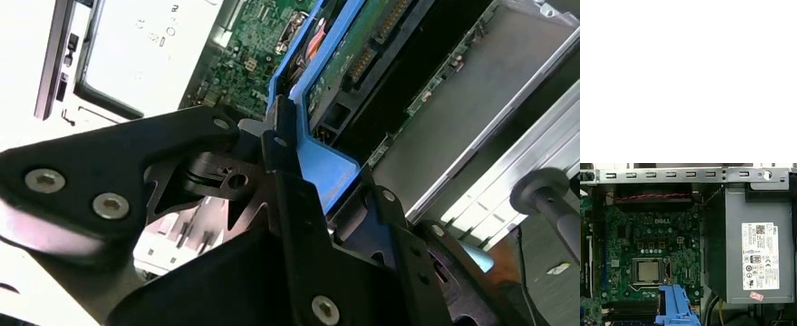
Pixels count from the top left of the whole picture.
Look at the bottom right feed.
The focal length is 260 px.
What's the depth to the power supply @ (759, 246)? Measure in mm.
312 mm
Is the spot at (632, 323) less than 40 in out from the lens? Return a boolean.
True
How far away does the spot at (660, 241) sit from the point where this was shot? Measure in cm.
43.7 cm
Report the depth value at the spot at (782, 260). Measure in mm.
314 mm
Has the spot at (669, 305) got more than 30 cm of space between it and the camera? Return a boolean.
False
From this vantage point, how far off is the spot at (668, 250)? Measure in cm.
43.9 cm
